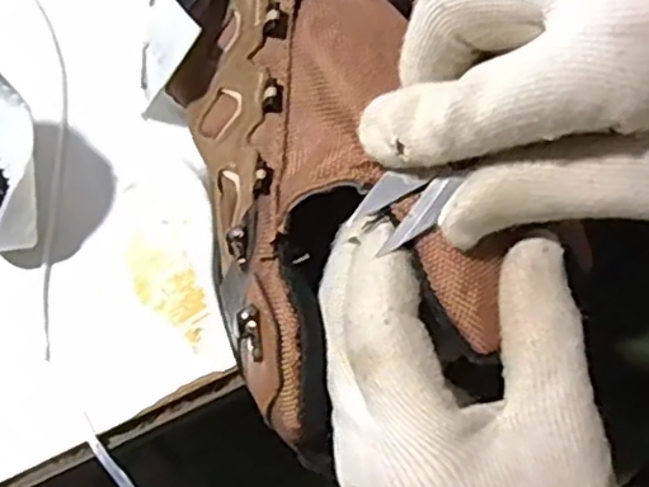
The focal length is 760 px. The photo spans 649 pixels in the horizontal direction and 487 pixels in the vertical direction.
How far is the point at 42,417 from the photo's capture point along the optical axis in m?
0.361

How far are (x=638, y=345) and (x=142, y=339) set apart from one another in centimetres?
37.7

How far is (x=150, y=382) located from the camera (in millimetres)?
368

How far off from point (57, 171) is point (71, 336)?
91mm

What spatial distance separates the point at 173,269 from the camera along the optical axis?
386mm

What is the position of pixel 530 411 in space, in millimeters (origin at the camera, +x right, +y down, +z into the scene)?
(53, 44, 202)

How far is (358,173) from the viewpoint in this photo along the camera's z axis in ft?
0.712

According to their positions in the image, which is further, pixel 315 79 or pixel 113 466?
pixel 113 466

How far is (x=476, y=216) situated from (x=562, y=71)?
46 mm

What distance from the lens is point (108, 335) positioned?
37.5 centimetres

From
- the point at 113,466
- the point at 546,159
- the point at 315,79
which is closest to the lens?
the point at 546,159

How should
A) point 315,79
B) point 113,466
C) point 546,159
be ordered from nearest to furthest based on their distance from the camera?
point 546,159 → point 315,79 → point 113,466

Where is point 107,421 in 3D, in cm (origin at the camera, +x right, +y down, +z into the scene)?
(-10.4, 8.5, 35.9)

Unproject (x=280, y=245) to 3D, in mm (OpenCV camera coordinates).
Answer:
(-14, 0, 227)

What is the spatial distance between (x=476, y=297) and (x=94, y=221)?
0.244 meters

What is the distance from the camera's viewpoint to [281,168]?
0.237 m

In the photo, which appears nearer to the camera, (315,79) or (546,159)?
(546,159)

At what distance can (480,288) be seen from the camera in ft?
0.698

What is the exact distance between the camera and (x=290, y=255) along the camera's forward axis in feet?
0.745

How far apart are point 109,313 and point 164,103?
0.428 ft

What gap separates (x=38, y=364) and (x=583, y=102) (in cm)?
29.5

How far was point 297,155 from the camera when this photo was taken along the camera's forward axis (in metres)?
0.235
